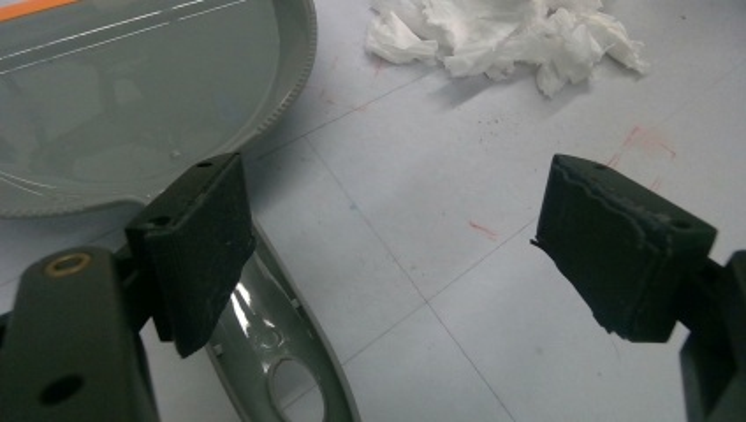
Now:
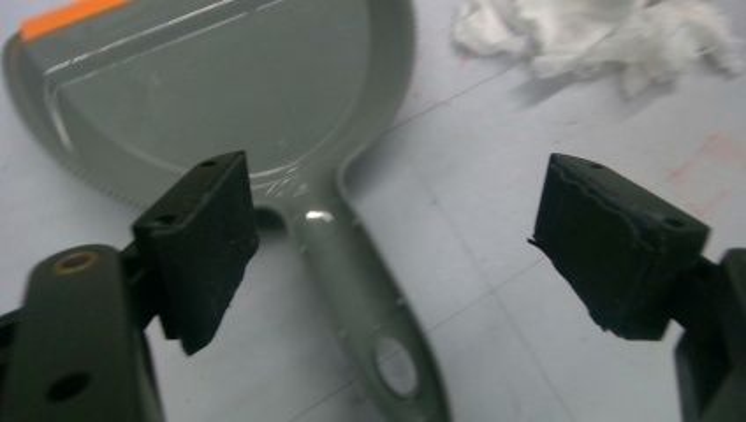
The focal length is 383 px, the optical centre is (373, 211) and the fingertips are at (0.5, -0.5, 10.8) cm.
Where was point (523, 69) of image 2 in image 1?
[440, 75]
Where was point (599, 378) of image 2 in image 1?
[564, 398]
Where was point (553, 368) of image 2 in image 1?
[507, 390]
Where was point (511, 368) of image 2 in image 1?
[455, 395]
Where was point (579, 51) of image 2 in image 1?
[488, 47]
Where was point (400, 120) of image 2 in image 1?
[312, 125]
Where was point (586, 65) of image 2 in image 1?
[501, 67]
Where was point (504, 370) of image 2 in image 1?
[447, 398]
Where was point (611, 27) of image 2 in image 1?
[516, 25]
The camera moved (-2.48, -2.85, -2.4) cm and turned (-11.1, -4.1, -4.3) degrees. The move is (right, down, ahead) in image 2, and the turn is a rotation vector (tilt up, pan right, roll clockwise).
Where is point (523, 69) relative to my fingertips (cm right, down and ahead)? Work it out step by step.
In image 1: (440, 75)
Lens distortion: small
With the camera's turn undone = (440, 75) rotated by (11.1, 4.1, 4.3) degrees = (491, -12)
Shift in y = -12 - 69 = -81 px
Pixels from centre = -12 - 211 = -223 px
Depth = (focal length · move down - pixels from centre · move ahead) / shift = (383 · (-2.85) - (-223) · (-2.4)) / (-81) = (-1091.55 - 535.2) / (-81) = -1626.75 / (-81) = 20.1 cm
Right of the camera = (x - centre x) · depth / focal length = (523 - 373) · 20.1 / 383 = 7.9 cm
Down from the camera = (y - centre y) · depth / focal length = (69 - 211) · 20.1 / 383 = -7.5 cm
From the fingertips = (right, down, depth) - fingertips = (7.9, -7.5, 20.1) - (0.5, -0.5, 10.8) = (7.4, -7.0, 9.3) cm
Would closing now pinch that exact spot? no
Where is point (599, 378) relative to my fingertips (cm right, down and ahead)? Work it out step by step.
In image 1: (564, 398)
Lens distortion: small
With the camera's turn undone = (564, 398) rotated by (11.1, 4.1, 4.3) degrees = (572, 332)
Shift in y = 332 - 378 = -46 px
Pixels from centre = 332 - 211 = 121 px
Depth = (focal length · move down - pixels from centre · move ahead) / shift = (383 · (-2.85) - 121 · (-2.4)) / (-46) = (-1091.55 - (-290.4)) / (-46) = -801.15 / (-46) = 17.4 cm
Right of the camera ≈ 10.4 cm
Down from the camera ≈ 7.7 cm
From the fingertips = (right, down, depth) - fingertips = (10.4, 7.7, 17.4) - (0.5, -0.5, 10.8) = (9.9, 8.2, 6.6) cm
Would closing now pinch that exact spot? no
